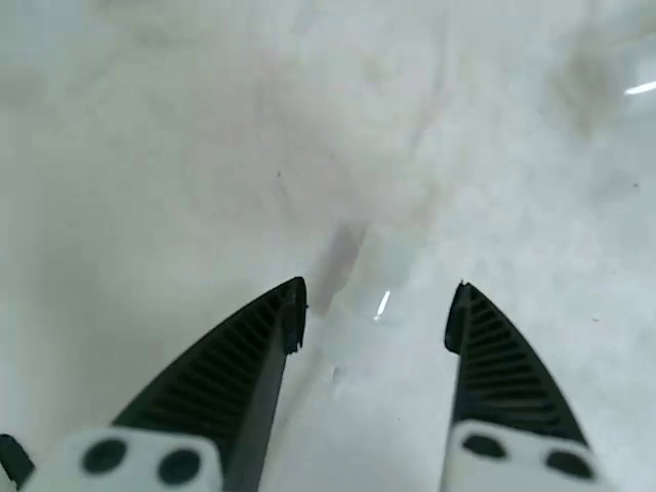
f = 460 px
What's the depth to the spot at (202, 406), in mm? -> 89 millimeters, roughly.
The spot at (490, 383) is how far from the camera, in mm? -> Roughly 94 millimeters.
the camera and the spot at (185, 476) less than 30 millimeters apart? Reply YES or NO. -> NO
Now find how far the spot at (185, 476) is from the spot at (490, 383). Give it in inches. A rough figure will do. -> Approximately 2 inches.
